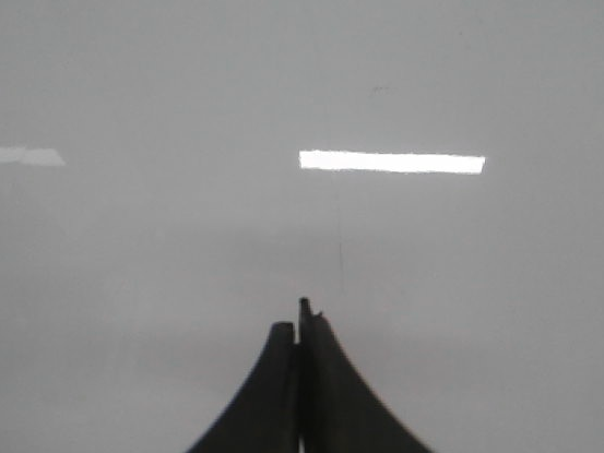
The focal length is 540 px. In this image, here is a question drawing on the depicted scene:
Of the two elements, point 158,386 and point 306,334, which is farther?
point 158,386

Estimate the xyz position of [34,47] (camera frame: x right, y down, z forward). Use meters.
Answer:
(-0.160, -0.107, 0.320)

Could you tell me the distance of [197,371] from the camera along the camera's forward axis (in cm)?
32.5

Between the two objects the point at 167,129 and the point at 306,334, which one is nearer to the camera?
the point at 306,334

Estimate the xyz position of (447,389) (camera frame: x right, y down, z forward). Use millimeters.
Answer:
(83, 93, 312)

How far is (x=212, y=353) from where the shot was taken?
1.059 feet

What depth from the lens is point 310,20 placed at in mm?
306

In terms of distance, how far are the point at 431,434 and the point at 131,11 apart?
0.30m

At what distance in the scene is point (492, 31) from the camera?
300 millimetres

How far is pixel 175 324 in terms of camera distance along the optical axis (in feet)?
1.06

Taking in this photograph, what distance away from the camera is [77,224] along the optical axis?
324mm

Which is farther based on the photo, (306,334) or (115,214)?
(115,214)

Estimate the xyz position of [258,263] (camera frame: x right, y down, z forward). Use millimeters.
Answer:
(-26, 22, 316)

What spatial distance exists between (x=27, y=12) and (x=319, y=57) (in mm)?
177

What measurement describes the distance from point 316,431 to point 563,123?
0.899 feet

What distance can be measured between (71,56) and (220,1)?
0.10 m

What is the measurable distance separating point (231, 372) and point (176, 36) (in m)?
0.20

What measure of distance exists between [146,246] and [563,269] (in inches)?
9.37

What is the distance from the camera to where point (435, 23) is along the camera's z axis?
0.30 metres

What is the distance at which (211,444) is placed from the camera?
0.07m

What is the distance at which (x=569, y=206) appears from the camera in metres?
0.30
